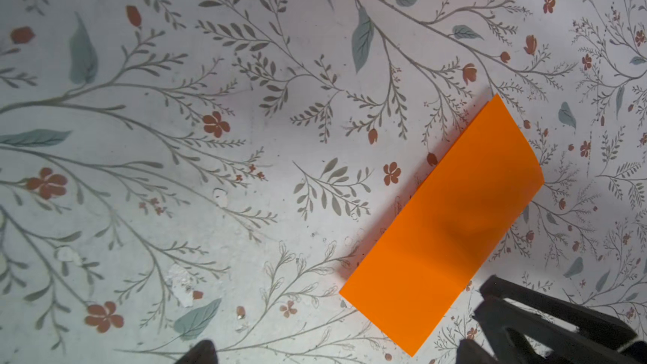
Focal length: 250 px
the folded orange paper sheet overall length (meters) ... 0.208
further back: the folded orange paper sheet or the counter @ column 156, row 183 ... folded orange paper sheet
